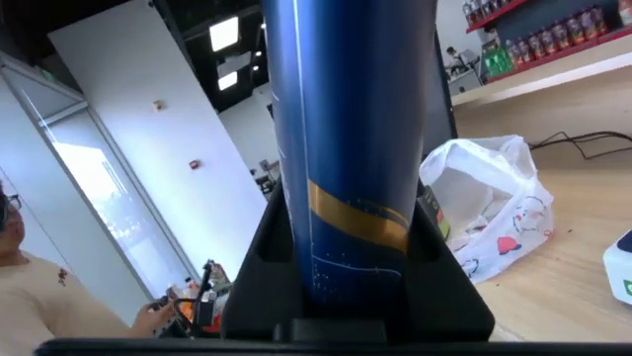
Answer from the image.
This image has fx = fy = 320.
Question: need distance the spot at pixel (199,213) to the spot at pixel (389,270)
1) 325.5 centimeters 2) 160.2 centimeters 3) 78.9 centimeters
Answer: 1

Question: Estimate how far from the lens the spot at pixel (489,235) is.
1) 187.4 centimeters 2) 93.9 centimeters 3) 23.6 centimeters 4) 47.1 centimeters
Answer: 4

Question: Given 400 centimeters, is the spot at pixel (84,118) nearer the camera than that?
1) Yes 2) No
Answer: 1

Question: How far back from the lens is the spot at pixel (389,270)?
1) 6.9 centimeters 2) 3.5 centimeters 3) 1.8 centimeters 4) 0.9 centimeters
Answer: 1

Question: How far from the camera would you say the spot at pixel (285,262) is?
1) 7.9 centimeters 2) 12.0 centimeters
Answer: 1

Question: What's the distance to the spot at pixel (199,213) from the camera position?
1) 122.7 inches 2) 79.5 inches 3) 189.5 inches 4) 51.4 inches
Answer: 1

